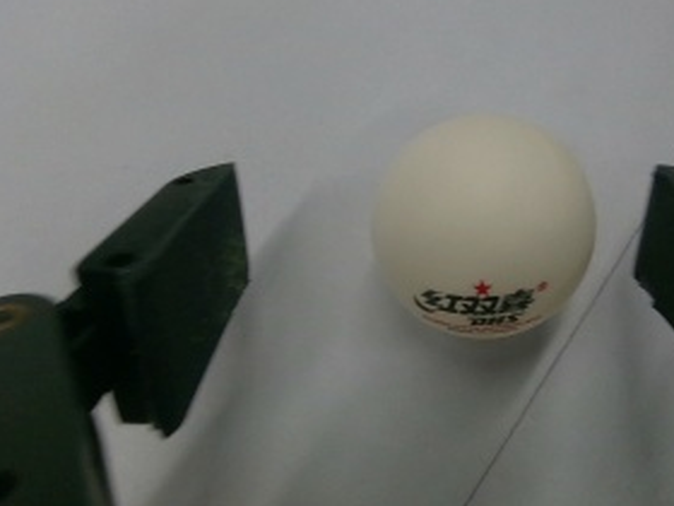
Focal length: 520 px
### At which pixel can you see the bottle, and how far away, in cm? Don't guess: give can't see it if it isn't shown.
can't see it

